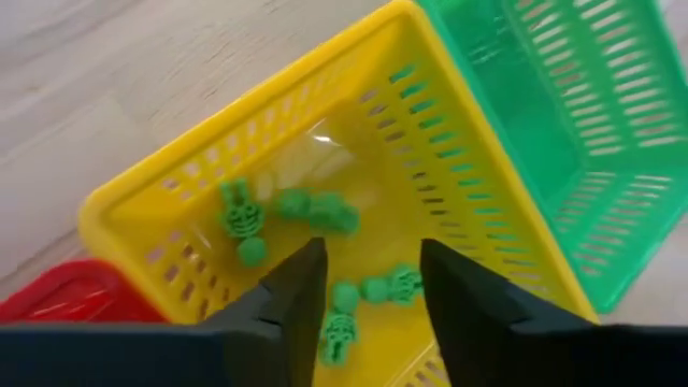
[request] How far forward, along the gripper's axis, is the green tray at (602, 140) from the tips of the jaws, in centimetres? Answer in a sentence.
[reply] In the pointing direction, the distance still to close between the jaws and the green tray at (602, 140) is 10.2 centimetres.
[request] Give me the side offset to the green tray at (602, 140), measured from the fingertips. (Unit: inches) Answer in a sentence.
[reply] Measured sideways from the fingers, the position of the green tray at (602, 140) is 5.4 inches right.
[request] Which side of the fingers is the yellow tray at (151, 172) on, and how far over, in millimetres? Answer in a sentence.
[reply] Measured left/right from the fingertips, the yellow tray at (151, 172) sits 56 millimetres left.
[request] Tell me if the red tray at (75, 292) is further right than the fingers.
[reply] No.
